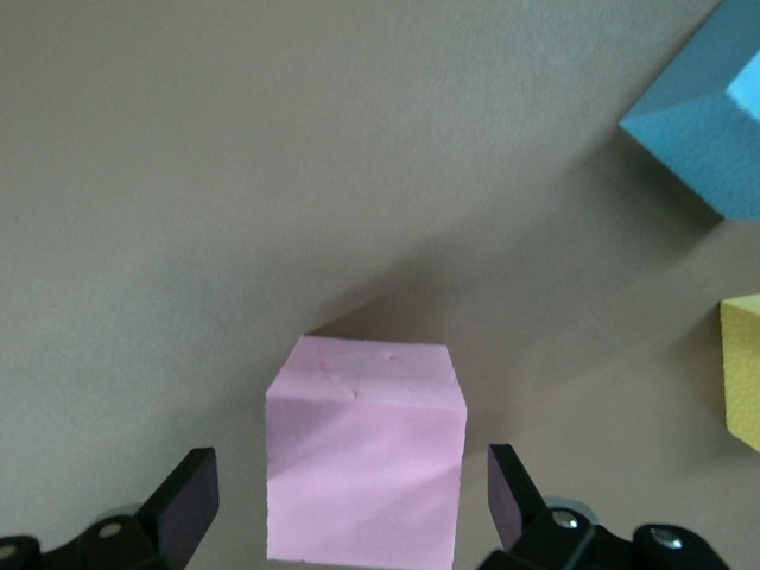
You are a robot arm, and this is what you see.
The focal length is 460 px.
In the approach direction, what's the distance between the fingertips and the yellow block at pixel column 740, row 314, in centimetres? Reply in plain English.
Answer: Only counting the approach direction, the yellow block at pixel column 740, row 314 is forward of the fingertip plane by 2.0 cm.
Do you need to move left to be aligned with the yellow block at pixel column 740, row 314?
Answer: No.
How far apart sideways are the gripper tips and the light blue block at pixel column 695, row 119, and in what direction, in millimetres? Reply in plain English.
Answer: Centering the tool tip on the light blue block at pixel column 695, row 119 calls for a sideways translation of 107 mm right.
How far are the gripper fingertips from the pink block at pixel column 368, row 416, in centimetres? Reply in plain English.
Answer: The distance from the fingertips to the pink block at pixel column 368, row 416 is 3.5 cm.
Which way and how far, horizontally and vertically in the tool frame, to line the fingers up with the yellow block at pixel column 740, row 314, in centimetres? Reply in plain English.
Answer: Aligning the claw with the yellow block at pixel column 740, row 314 in the end effector's frame takes 15.2 cm right and 4.7 cm up.
